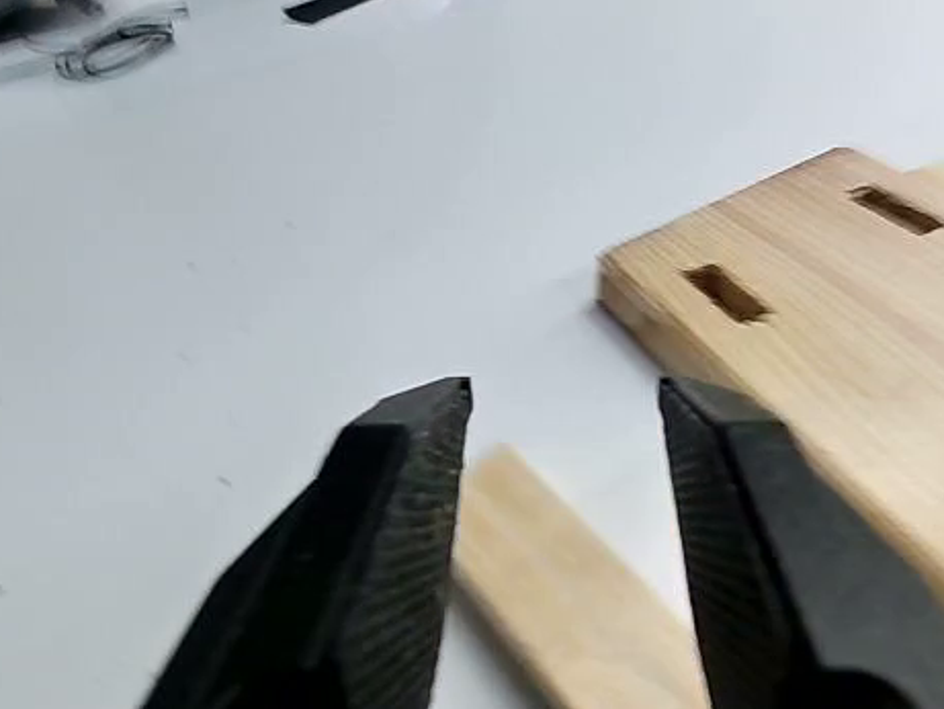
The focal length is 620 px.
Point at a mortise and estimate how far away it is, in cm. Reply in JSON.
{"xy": [869, 197], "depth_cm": 27.3}
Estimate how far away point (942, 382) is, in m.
0.198
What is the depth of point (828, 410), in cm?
19.4
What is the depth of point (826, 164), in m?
0.288
